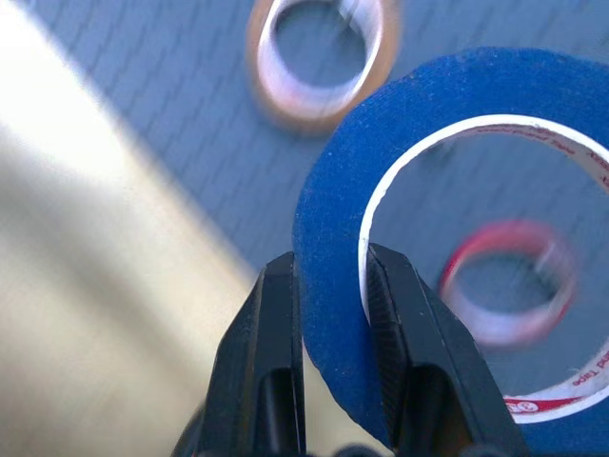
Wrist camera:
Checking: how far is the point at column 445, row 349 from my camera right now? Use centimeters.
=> 6
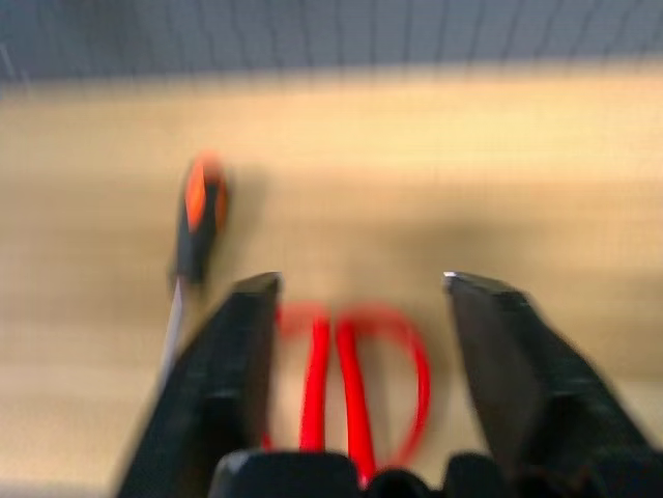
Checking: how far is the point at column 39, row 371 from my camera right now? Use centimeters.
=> 22
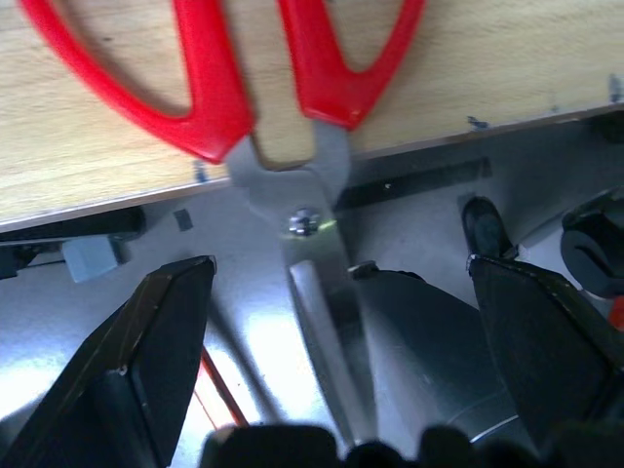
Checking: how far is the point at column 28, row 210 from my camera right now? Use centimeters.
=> 12
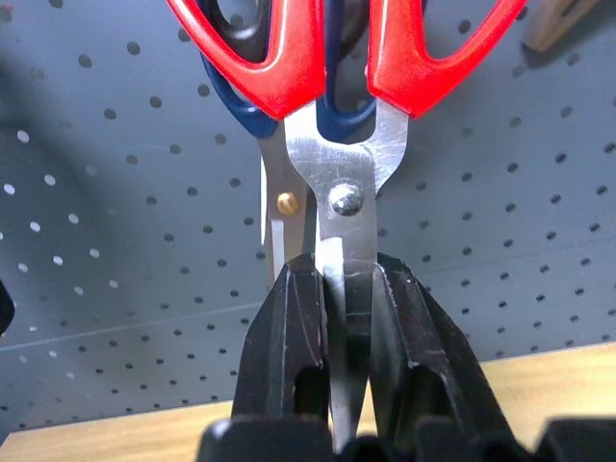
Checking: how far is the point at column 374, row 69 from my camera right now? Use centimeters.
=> 8
